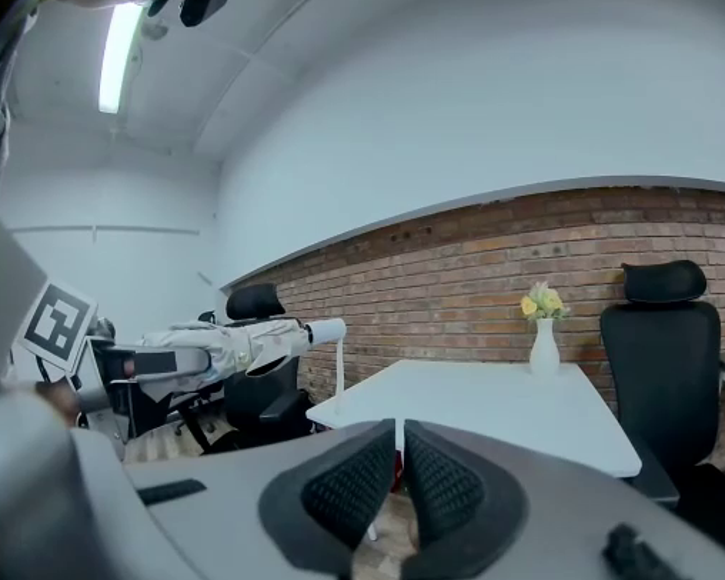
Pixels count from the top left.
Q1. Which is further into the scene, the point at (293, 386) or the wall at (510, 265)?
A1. the point at (293, 386)

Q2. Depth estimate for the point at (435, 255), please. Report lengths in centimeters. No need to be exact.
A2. 97 cm

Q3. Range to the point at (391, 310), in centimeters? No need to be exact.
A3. 112 cm

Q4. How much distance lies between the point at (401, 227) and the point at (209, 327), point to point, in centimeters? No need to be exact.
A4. 101 cm

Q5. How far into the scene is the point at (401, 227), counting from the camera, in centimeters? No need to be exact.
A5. 109 cm

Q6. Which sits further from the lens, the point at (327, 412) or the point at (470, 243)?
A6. the point at (470, 243)

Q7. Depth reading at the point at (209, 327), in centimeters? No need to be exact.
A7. 22 cm

